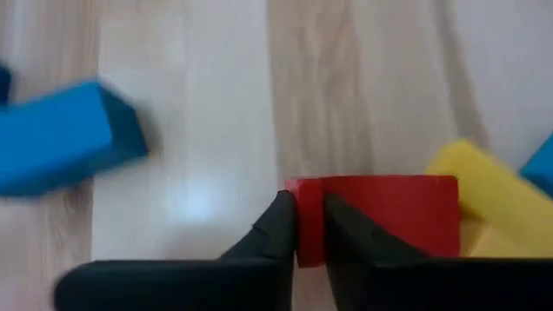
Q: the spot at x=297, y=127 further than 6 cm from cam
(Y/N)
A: Y
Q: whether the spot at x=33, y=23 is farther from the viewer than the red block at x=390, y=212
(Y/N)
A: Y
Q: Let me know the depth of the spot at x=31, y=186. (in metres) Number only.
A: 0.113
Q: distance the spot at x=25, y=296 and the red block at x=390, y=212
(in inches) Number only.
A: 6.2
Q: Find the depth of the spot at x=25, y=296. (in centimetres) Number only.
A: 12.2
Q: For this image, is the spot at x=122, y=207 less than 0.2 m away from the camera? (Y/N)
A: Y
